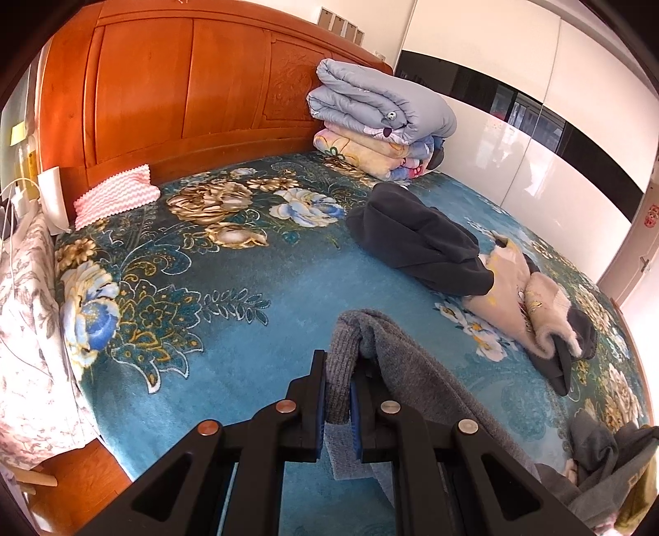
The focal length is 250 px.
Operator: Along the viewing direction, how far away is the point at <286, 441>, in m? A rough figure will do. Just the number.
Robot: 0.06
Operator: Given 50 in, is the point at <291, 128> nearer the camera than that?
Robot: yes
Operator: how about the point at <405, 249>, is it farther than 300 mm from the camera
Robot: yes
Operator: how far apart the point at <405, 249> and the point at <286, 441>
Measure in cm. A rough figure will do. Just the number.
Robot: 46
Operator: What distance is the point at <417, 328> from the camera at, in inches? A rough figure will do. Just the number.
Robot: 16
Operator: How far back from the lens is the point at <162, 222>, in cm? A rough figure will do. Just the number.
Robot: 44
